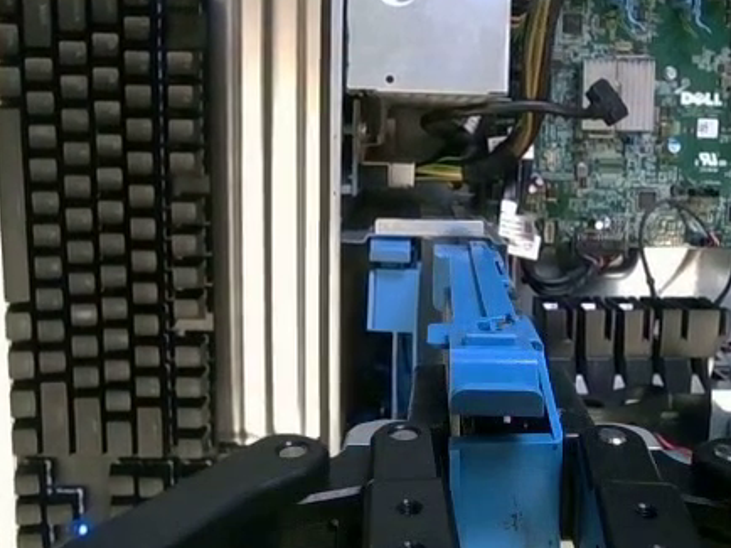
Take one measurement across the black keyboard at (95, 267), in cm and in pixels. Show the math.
Real size: about 12.1 cm
Edges: (4, 269), (211, 266)
Size in the image = sqrt((211 - 4)^2 + (269 - 266)^2) = 207 px
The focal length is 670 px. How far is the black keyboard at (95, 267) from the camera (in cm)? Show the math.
Distance from the camera = focal length * real size / size in the image = 670 * 12.1 / 207 = 39.2 cm
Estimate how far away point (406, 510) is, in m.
0.088
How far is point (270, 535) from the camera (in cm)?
9.5
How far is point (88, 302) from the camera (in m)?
0.392
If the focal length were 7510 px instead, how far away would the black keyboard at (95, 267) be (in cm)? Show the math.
Distance from the camera = focal length * real size / size in the image = 7510 * 12.1 / 207 = 439.0 cm
